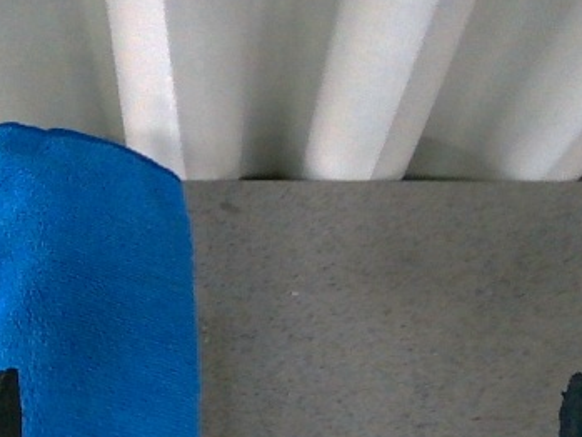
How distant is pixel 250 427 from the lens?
0.427m

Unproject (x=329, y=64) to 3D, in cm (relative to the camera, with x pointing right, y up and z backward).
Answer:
(2.5, 10.3, -45.8)

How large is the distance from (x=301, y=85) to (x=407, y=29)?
98 mm

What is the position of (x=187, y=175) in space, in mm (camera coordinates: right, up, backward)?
(-79, 32, -504)

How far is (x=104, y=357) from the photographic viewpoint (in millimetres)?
302

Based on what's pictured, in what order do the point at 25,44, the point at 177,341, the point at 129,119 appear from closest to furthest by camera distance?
the point at 177,341 < the point at 25,44 < the point at 129,119

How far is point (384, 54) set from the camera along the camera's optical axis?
427 millimetres

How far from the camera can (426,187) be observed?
0.581m

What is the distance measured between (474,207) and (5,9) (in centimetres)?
39.0

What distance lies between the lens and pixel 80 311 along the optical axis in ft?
1.006

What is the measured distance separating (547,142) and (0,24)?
1.312 feet

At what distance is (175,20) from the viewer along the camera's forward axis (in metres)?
0.384

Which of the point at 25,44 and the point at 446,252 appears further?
the point at 446,252

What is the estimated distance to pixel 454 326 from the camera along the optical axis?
49.7cm

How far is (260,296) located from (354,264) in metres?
0.080

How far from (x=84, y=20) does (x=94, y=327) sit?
215 mm

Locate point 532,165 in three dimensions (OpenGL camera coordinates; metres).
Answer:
(0.191, 0.041, -0.555)

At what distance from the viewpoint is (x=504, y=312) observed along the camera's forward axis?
51.1 cm

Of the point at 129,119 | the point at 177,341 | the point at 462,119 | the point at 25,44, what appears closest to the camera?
the point at 177,341

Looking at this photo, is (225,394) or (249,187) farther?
(249,187)

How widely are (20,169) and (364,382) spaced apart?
0.869ft

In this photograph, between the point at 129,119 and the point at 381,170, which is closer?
the point at 129,119

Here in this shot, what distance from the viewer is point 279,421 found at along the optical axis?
432mm
